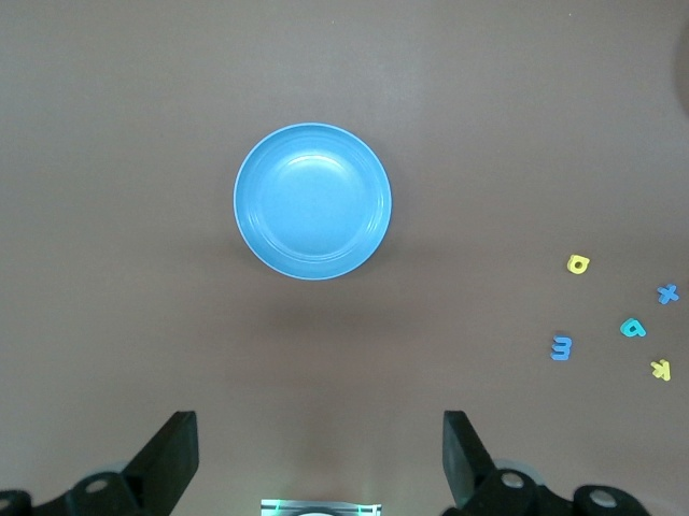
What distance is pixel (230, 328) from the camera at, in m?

0.590 meters

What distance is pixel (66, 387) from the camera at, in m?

0.607 meters

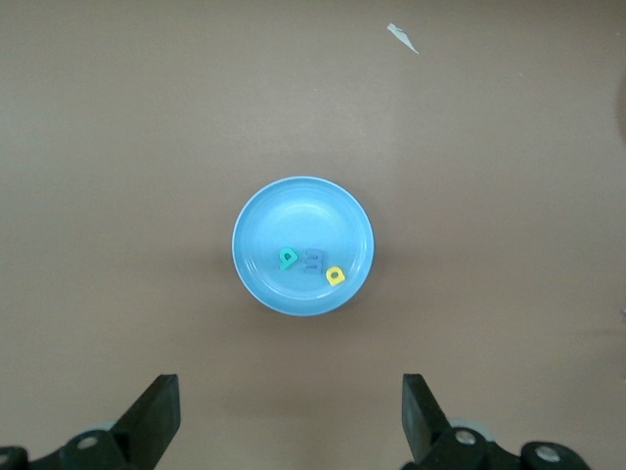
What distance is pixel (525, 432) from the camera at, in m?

0.606 meters

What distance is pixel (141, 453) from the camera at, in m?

0.118 meters

